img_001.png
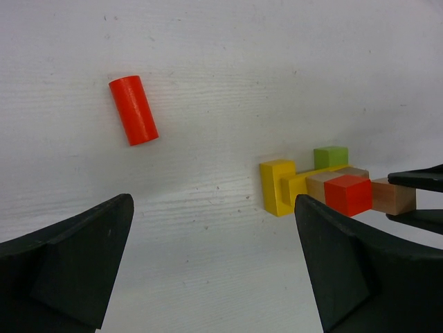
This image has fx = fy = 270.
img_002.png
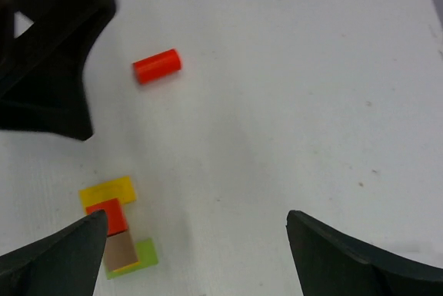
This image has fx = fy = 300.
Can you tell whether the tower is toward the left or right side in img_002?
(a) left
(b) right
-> (a)
